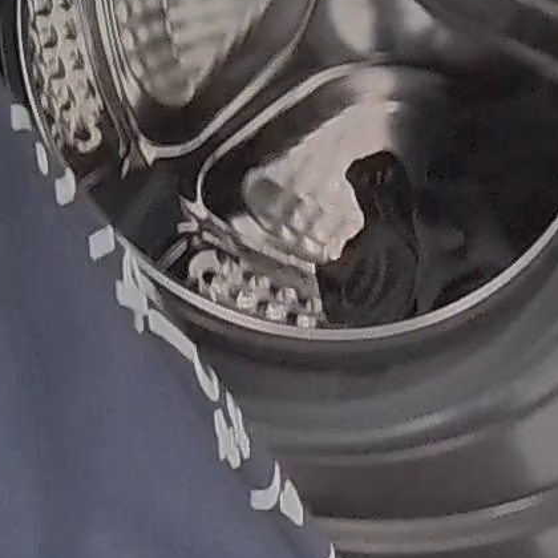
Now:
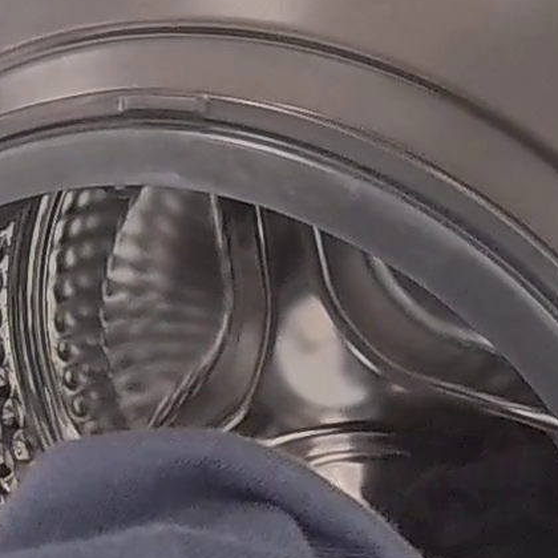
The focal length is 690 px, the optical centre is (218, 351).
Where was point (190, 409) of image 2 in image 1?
[245, 50]
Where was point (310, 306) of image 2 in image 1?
out of view
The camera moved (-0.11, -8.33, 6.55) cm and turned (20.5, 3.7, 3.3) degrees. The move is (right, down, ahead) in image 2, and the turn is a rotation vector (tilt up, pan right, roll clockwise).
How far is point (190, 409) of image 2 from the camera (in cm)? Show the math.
In image 1: (245, 50)
Lens distortion: too large to triangulate
Depth ~ 50.8 cm
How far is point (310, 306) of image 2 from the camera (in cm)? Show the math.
In image 1: out of view, so can't triangulate
Depth ~ 44.9 cm
